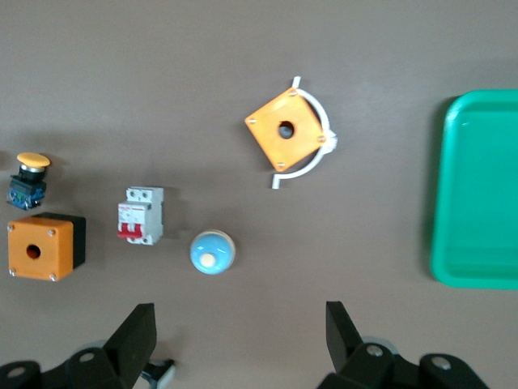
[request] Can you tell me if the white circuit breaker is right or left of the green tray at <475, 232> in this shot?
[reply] left
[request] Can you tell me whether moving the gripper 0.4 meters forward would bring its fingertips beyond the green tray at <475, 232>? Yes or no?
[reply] Yes.
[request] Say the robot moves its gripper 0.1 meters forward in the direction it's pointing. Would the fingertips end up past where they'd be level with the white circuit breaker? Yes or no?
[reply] No.
